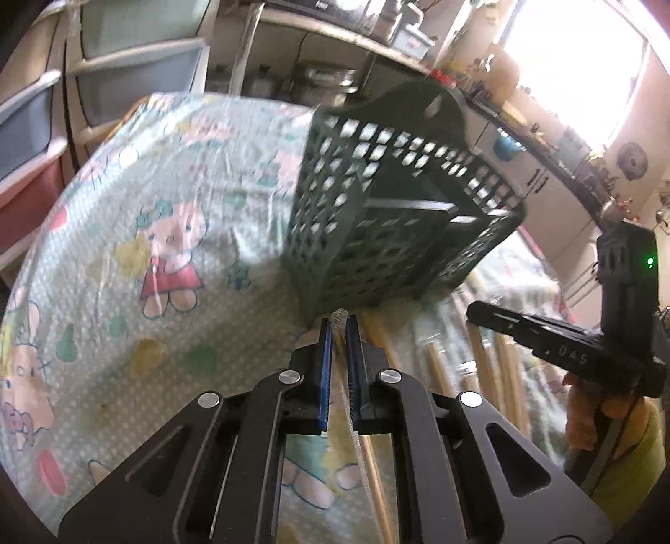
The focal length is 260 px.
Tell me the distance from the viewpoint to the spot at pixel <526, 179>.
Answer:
106.7 cm
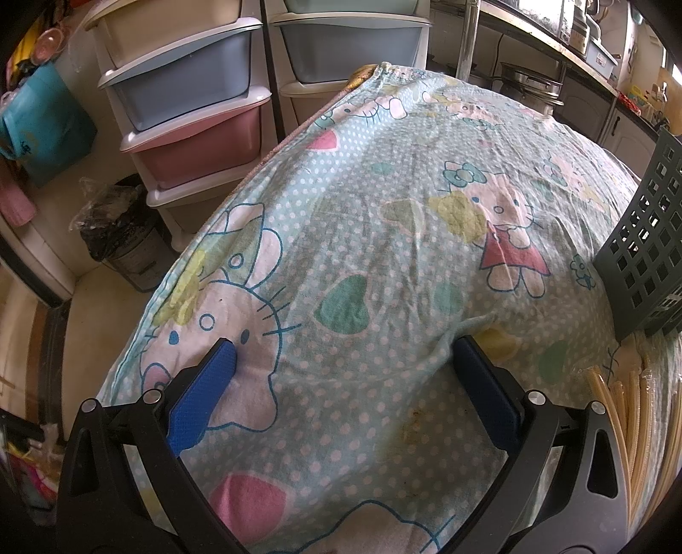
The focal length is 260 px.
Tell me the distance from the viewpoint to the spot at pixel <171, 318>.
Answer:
10.7 cm
